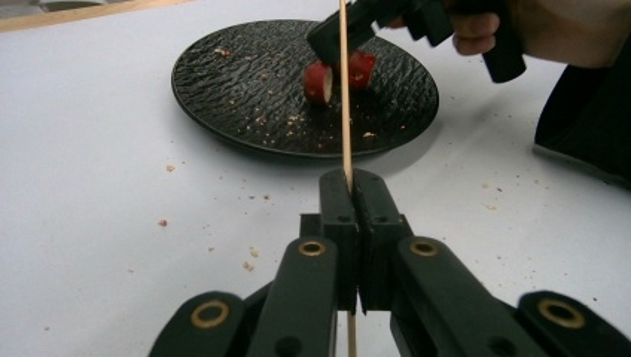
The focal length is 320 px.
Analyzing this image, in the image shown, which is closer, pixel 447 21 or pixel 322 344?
pixel 322 344

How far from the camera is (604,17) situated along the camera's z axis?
0.637ft

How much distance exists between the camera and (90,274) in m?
0.151

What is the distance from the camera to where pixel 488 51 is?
23.0 cm

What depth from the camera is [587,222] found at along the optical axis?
204 millimetres

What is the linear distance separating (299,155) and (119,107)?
0.498 ft

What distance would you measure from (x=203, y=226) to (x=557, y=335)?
0.160 meters

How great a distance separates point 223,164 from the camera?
0.688 ft

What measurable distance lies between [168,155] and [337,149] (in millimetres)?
110

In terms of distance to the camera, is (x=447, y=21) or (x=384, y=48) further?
(x=384, y=48)

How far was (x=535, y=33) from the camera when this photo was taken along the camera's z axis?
0.222 metres

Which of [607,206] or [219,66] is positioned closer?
[607,206]

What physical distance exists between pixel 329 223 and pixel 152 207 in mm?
140

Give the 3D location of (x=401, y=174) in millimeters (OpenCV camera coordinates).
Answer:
(58, -3, 220)

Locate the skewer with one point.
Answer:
(344,89)

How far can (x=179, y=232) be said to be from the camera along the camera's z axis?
17.2 cm

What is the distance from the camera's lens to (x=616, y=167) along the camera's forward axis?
218 mm

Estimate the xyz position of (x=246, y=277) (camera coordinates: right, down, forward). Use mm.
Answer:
(-34, 48, 158)
